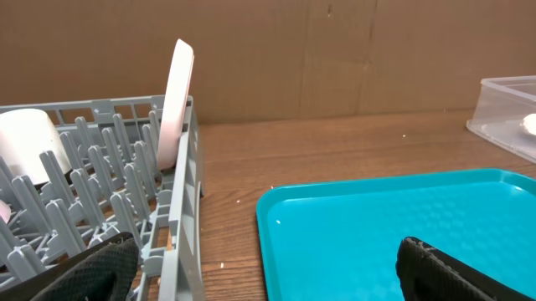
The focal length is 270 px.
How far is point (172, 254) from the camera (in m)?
0.175
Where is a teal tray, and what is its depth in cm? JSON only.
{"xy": [336, 225], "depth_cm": 33.7}
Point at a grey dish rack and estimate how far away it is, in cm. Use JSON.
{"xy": [60, 222], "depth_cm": 23.9}
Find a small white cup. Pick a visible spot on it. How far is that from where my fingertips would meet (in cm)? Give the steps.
Where the fingertips would meet: at (265, 247), depth ≈ 9.5 cm
Small white cup: at (28, 133), depth ≈ 33.6 cm
Forward = object depth - fingertip depth = 33.6 - 9.5 = 24.1 cm
Right of the fingertips ≈ -29.9 cm
Down from the fingertips ≈ -5.6 cm
Straight-line distance = √(forward² + right² + down²) = √(24.1² + (-29.9)² + (-5.6)²) = 38.8 cm
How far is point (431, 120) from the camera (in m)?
0.628
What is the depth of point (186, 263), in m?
0.196
